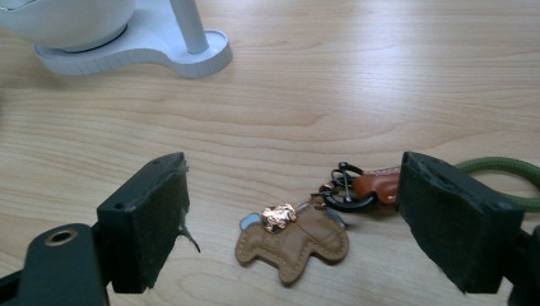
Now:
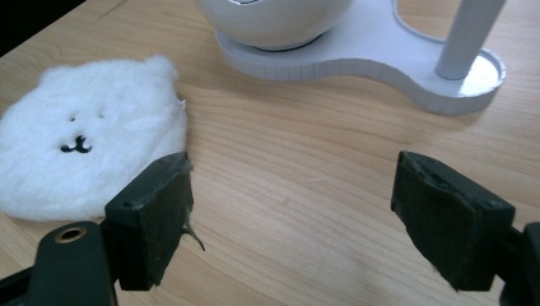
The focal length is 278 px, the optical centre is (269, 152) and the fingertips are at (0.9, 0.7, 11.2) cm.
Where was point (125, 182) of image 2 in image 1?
out of view
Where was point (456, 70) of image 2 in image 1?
[195, 46]
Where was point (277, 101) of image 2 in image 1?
[77, 89]
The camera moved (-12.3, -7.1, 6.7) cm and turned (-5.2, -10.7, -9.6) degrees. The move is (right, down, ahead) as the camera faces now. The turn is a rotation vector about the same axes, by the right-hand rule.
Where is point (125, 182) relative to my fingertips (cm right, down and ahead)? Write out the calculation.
Match in image 1: out of view, so can't triangulate
Depth: about 17.0 cm
Right of the camera = (x - centre x) * depth / focal length = (125 - 269) * 17.0 / 278 = -8.8 cm
Down from the camera = (y - centre y) * depth / focal length = (182 - 152) * 17.0 / 278 = 1.8 cm
From the fingertips = (right, down, depth) - fingertips = (-8.8, 1.8, 17.0) - (0.9, 0.7, 11.2) = (-9.7, 1.1, 5.8) cm
Is that point where the fingertips would close? no
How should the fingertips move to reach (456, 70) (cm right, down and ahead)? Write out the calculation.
Match in image 1: (195, 46)
Lens distortion: small
With the camera's turn undone = (195, 46) rotated by (5.2, 10.7, 9.6) degrees = (267, 12)
Disparity in x = 267 - 456 = -189 px
Pixels from centre = 267 - 269 = -2 px
Depth = (focal length * move right - pixels from centre * move ahead) / disparity = (278 * (-12.3) - (-2) * 6.7) / (-189) = (-3419.4 - (-13.4)) / (-189) = -3406 / (-189) = 18.0 cm
Right of the camera: about 12.3 cm
Down from the camera: about -5.4 cm
From the fingertips = (right, down, depth) - fingertips = (12.3, -5.4, 18.0) - (0.9, 0.7, 11.2) = (11.4, -6.1, 6.8) cm
Is that point where the fingertips would close? no
